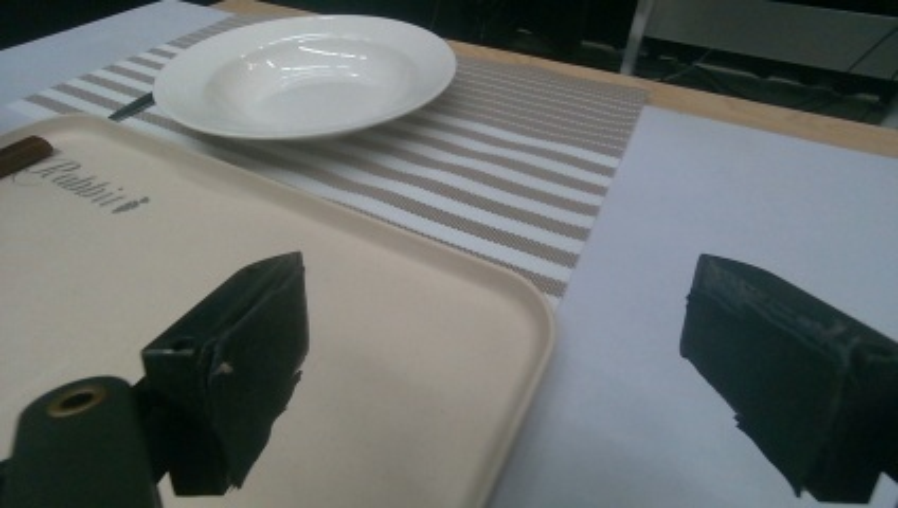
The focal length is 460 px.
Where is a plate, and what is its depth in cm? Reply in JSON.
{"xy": [297, 79], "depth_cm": 38.0}
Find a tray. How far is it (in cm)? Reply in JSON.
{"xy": [136, 219], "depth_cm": 26.1}
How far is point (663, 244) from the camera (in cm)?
25.1
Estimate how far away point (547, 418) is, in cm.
18.1
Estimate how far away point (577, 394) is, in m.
0.188
